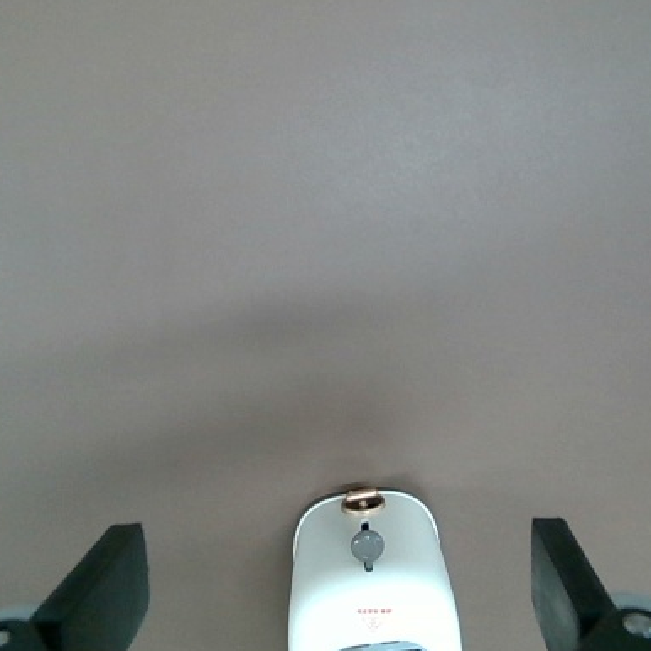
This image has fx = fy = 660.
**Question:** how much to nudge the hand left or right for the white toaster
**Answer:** 9 millimeters to the right.

